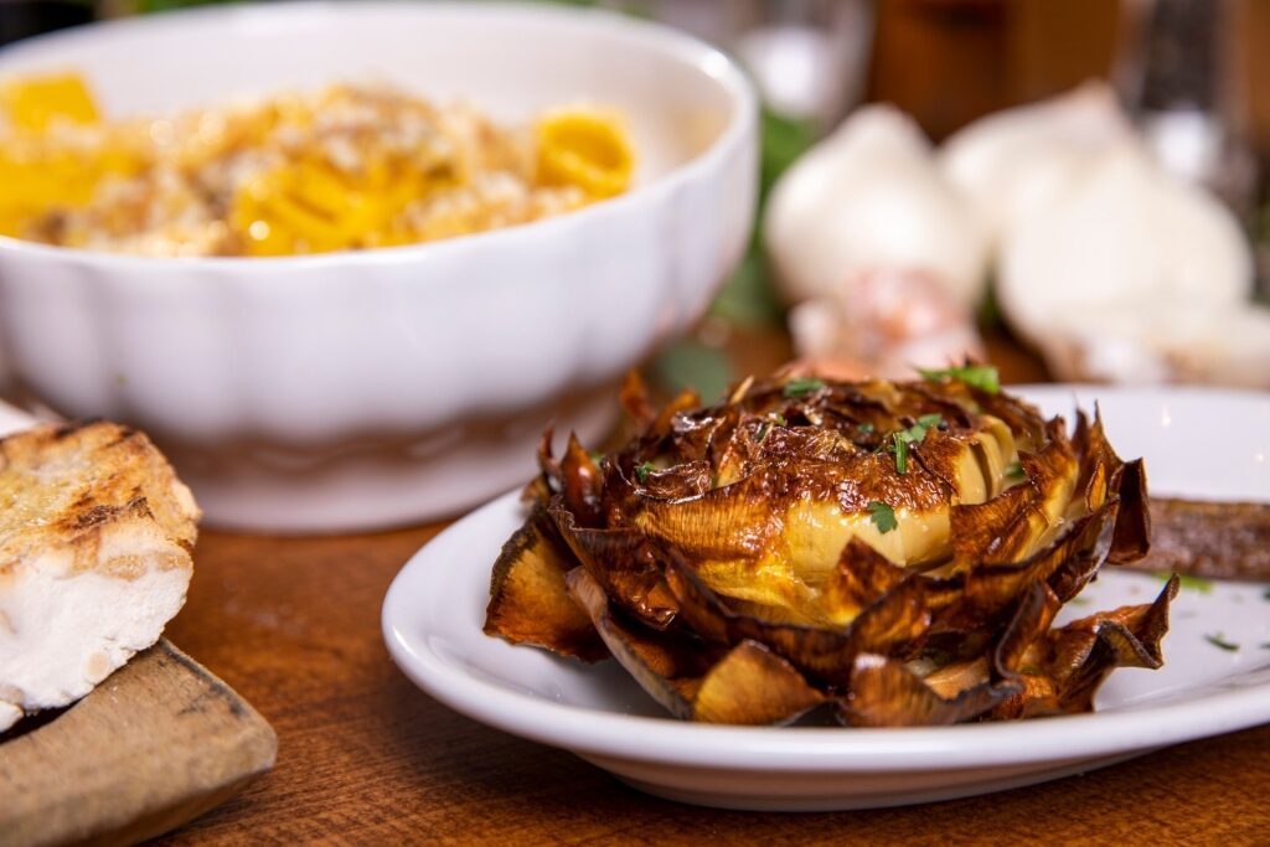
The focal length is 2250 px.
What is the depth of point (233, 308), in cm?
41.5
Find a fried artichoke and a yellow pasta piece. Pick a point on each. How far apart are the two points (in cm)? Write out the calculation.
Fried artichoke: pixel (836, 552), depth ≈ 33.9 cm
Yellow pasta piece: pixel (584, 151), depth ≈ 49.8 cm
Difference across the image ≈ 9.0 cm
Depth difference = 49.8 − 33.9 = 15.9 cm
Distance = √(difference across the image² + depth difference²) = √(9.0² + 15.9²) = 18.3 cm
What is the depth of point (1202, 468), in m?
0.421
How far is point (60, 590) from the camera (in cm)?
34.7
